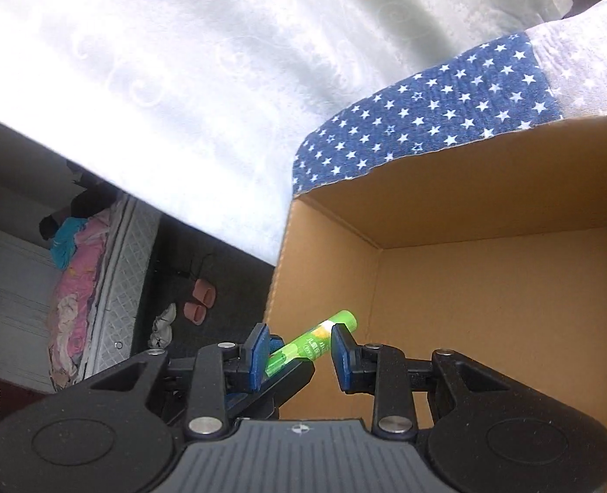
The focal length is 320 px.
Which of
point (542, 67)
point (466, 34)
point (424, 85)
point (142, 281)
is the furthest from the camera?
point (142, 281)

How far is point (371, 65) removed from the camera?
0.54 meters

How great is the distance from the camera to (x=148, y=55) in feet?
0.97

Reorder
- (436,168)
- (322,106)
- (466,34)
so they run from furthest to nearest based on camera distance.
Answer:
(466,34), (322,106), (436,168)

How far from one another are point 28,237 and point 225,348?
421.6cm

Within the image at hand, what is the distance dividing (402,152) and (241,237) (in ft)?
0.67

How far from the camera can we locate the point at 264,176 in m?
0.42

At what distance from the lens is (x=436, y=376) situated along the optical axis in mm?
81

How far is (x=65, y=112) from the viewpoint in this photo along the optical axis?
0.733 feet

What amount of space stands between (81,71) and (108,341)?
1554 mm

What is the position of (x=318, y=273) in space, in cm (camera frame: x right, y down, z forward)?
(1.1, 1.9, 23.9)

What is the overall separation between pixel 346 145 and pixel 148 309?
1719mm

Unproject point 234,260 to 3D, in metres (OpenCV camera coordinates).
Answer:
(-0.317, 0.063, 1.474)

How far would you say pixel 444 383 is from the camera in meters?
0.07

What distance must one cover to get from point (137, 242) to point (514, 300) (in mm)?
1803

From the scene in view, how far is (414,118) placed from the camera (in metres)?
0.31

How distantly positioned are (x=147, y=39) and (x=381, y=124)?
0.29m

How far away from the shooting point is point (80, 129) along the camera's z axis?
23.3 centimetres

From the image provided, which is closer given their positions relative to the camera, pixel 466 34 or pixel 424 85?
pixel 424 85

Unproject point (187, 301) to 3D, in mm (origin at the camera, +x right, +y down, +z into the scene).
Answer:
(-615, 288, 1625)

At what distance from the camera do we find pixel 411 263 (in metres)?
0.26

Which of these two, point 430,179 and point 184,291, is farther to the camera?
point 184,291
